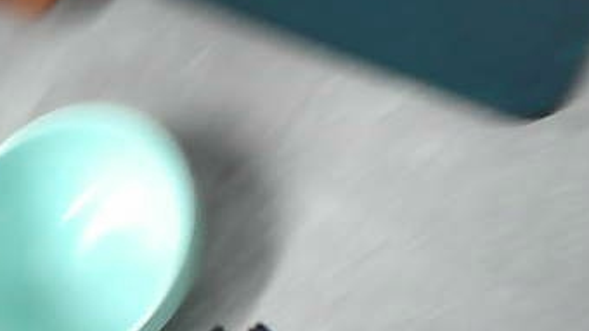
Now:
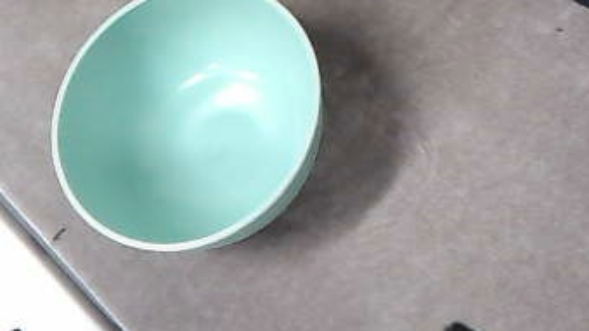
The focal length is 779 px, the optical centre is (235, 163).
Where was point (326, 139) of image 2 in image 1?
[209, 241]
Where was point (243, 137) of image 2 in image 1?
[132, 251]
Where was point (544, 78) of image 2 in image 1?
[391, 155]
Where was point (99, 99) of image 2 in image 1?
out of view
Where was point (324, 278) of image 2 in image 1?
out of view
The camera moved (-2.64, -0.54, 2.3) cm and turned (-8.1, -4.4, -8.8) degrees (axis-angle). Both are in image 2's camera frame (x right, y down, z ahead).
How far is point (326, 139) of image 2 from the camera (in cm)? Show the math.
Same point in image 1: (209, 241)
Lens distortion: small
Without the rotation = (209, 241) rotated by (8.1, 4.4, 8.8) degrees = (266, 131)
Parallax in x = 266 - 326 = -60 px
Pixels from centre = 266 - 235 = 31 px
Depth = (focal length * move right - pixels from centre * move ahead) / parallax = (779 * (-2.64) - 31 * 2.3) / (-60) = (-2056.56 - 71.3) / (-60) = -2127.86 / (-60) = 35.5 cm
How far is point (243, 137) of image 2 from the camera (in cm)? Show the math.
Same point in image 1: (132, 251)
Lens distortion: small
Without the rotation = (132, 251) rotated by (8.1, 4.4, 8.8) degrees = (189, 129)
Parallax in x = 189 - 243 = -54 px
Pixels from centre = 189 - 235 = -46 px
Depth = (focal length * move right - pixels from centre * move ahead) / parallax = (779 * (-2.64) - (-46) * 2.3) / (-54) = (-2056.56 - (-105.8)) / (-54) = -1950.76 / (-54) = 36.1 cm
